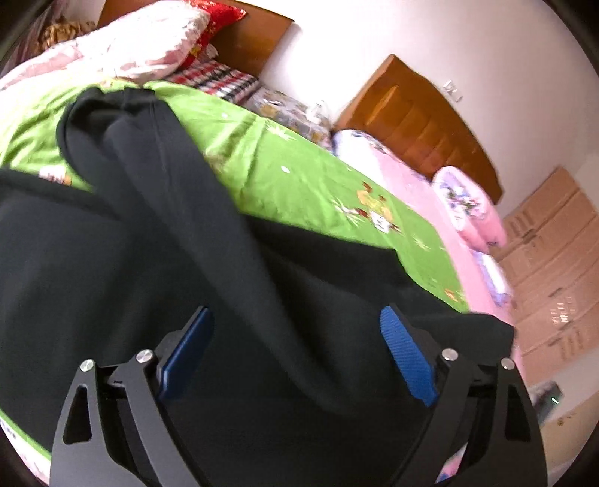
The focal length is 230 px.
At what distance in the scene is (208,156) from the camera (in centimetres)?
25.0

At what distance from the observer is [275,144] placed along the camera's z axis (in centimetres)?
35.6

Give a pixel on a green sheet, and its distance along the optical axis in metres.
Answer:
[285,176], 0.312 metres

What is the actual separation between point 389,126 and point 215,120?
4.406 ft

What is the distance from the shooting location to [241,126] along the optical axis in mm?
336

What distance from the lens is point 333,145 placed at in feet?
4.157

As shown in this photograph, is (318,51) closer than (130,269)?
No

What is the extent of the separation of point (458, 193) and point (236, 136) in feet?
5.009

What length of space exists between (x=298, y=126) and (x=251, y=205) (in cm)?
103.7

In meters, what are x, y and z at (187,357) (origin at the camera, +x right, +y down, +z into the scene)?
(-0.044, 0.043, 0.076)

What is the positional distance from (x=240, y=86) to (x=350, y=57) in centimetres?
73.5

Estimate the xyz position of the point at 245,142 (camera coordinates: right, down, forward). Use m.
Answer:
(-0.080, -0.159, 0.314)

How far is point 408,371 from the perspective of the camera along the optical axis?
7.3cm

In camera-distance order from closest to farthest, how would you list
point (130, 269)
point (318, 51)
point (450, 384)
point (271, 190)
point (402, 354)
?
point (450, 384) → point (402, 354) → point (130, 269) → point (271, 190) → point (318, 51)

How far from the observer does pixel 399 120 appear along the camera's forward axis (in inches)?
48.66

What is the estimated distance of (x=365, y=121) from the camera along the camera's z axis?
4.224ft

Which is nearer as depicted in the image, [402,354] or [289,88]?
[402,354]

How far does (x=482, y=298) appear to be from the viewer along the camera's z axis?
87.5 centimetres
